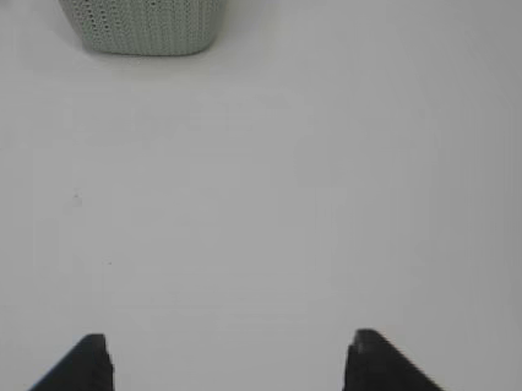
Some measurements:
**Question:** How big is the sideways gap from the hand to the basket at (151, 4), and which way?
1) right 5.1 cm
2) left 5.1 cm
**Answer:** 2

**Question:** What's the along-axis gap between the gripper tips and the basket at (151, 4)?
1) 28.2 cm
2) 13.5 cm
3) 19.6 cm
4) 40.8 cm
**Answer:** 4

